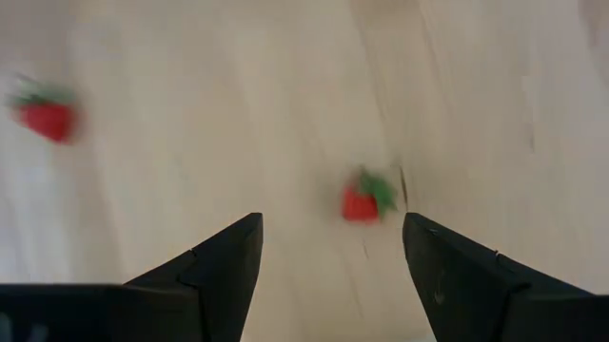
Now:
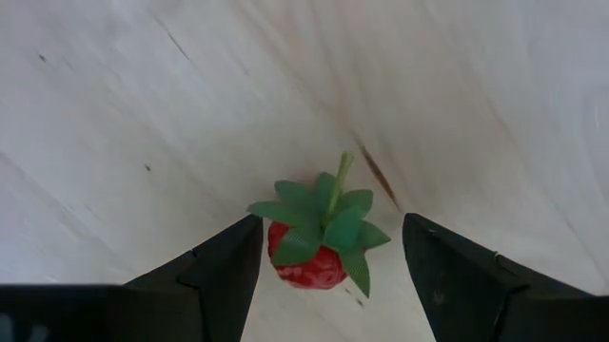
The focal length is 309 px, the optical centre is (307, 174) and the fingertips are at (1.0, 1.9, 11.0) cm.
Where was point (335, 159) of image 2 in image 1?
[380, 171]
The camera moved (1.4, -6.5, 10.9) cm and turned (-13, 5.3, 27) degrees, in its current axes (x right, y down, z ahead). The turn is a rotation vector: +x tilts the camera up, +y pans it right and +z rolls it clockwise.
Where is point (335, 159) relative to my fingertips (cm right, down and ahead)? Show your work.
Same point in image 1: (380, 171)
Lens distortion: small
Corrected for the turn = (380, 171) rotated by (13, -5.3, -27) degrees = (328, 75)
Disparity in y = 75 - 159 = -84 px
Pixels from centre = 75 - 174 = -99 px
Depth = (focal length * move down - pixels from centre * move ahead) / disparity = (309 * (-6.5) - (-99) * 10.9) / (-84) = (-2008.5 - (-1079.1)) / (-84) = -929.4 / (-84) = 11.1 cm
Right of the camera = (x - centre x) * depth / focal length = (335 - 307) * 11.1 / 309 = 1.0 cm
Down from the camera = (y - centre y) * depth / focal length = (159 - 174) * 11.1 / 309 = -0.5 cm
From the fingertips = (right, down, depth) - fingertips = (1.0, -0.5, 11.1) - (1.0, 1.9, 11.0) = (0.0, -2.4, 0.1) cm
Between the fingers? no
